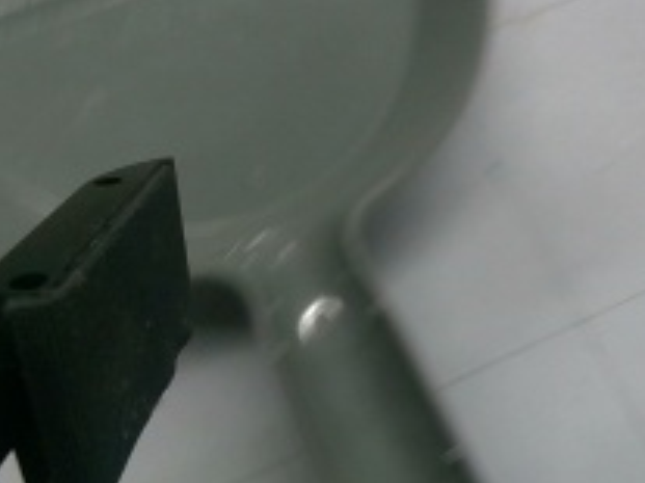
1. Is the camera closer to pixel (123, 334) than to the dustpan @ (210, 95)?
yes
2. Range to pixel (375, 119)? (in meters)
approx. 0.188 meters
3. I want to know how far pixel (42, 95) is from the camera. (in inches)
approx. 7.7 inches
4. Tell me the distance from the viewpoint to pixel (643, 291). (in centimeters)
approx. 16.6 centimeters
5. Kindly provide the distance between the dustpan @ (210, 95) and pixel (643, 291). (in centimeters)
approx. 12.8 centimeters
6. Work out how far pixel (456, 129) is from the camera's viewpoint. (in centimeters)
approx. 18.5 centimeters
